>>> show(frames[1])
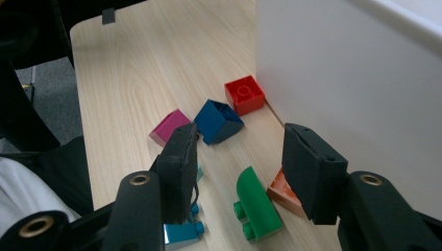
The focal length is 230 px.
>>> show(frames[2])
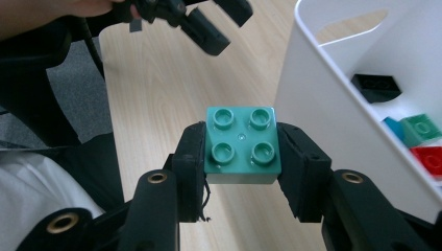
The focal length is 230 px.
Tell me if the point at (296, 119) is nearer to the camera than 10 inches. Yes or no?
yes

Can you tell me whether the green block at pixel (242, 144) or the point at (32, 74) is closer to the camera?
the green block at pixel (242, 144)

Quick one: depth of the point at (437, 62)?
9.4 inches

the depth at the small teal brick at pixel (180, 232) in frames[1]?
6.3 inches

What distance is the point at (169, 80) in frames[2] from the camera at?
13.0 inches

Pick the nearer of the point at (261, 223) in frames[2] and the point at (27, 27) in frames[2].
the point at (261, 223) in frames[2]

